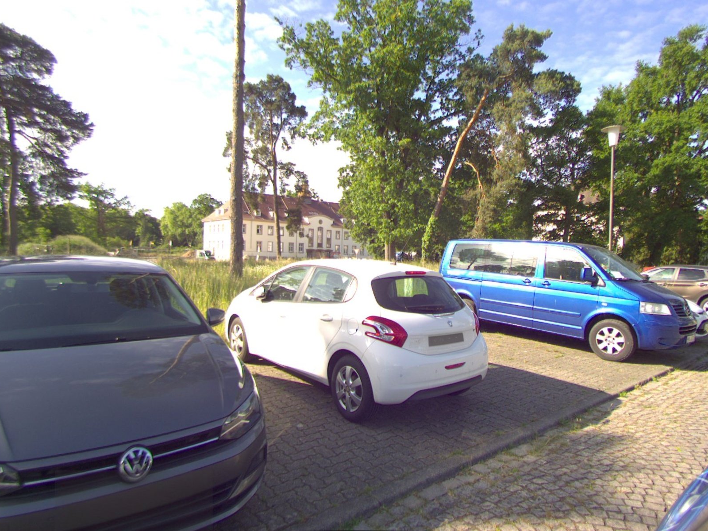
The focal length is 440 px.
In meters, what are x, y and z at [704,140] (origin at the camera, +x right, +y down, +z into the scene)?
(38.66, -13.21, 47.99)

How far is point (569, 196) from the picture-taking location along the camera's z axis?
39587mm

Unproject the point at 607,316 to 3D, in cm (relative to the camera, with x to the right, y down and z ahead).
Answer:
(441, 85, 761)

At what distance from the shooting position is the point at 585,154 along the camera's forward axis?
4391 cm

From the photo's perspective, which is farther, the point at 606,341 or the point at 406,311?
the point at 606,341

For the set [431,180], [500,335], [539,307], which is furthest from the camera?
[431,180]

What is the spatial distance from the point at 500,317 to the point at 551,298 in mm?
1151

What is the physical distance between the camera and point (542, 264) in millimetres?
8230

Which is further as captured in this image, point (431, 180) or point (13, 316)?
point (431, 180)

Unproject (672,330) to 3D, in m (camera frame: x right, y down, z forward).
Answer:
(4.90, 0.96, 6.72)

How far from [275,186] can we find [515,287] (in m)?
44.3

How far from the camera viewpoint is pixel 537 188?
43382mm

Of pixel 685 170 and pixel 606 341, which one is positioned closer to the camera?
pixel 606 341

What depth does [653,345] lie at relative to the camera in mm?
6841

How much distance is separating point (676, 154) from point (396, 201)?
31.0m

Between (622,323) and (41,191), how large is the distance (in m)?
43.7

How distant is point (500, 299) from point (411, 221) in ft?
106

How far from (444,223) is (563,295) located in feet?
105

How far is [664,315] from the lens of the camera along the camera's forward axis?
6.79 meters

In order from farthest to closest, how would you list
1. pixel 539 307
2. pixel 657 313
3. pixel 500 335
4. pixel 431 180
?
1. pixel 431 180
2. pixel 500 335
3. pixel 539 307
4. pixel 657 313

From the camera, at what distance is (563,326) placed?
25.8ft

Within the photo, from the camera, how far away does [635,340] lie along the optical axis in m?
7.00

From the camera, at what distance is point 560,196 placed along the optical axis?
41.6m
